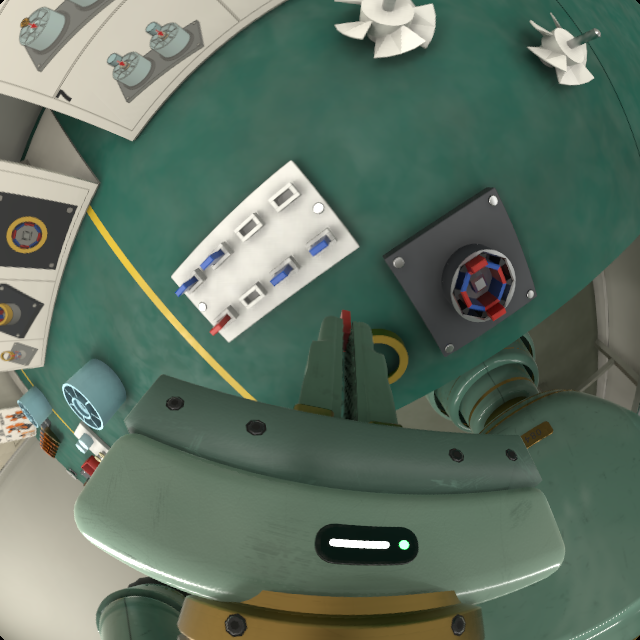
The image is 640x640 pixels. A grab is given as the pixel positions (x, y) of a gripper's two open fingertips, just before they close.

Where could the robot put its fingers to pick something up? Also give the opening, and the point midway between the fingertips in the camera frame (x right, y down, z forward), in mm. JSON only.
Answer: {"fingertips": [[552, 28], [595, 66]], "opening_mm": 52, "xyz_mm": [204, -218, 58]}

